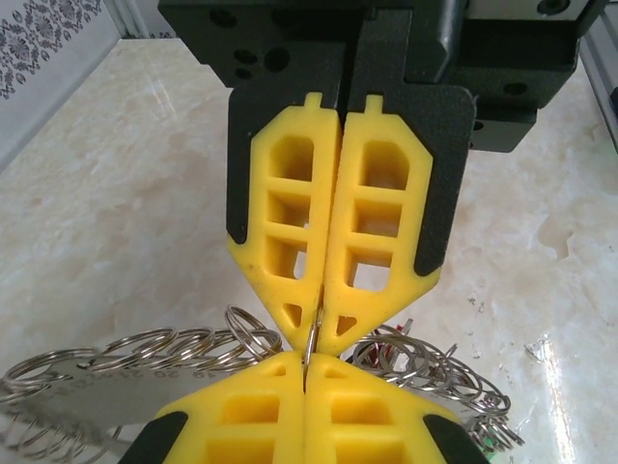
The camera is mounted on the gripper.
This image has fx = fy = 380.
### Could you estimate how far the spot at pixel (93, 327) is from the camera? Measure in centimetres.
Somewhere near 33.3cm.

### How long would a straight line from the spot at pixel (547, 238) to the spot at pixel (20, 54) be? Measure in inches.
It comes to 27.5in.

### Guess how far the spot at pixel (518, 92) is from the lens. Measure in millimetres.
104mm, roughly.

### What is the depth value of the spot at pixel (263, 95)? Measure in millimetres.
The depth is 87mm.

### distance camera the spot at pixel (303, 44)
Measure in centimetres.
Around 8.6cm.

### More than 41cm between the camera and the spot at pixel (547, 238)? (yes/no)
no

